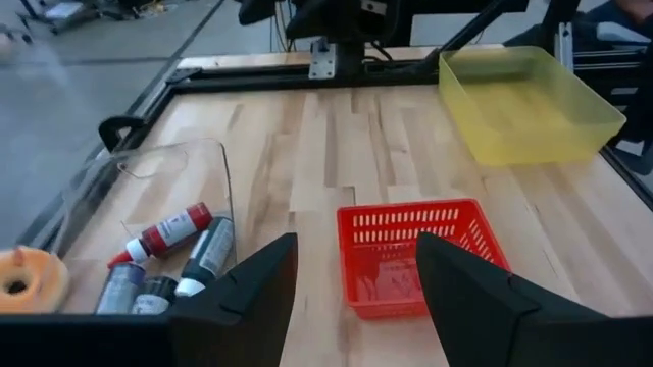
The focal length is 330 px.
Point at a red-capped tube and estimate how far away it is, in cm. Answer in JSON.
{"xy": [164, 234], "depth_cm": 37.3}
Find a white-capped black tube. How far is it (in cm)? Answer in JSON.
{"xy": [214, 245], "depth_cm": 36.0}
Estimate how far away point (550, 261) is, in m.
0.359
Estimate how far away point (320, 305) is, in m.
0.339
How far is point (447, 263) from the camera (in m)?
0.085
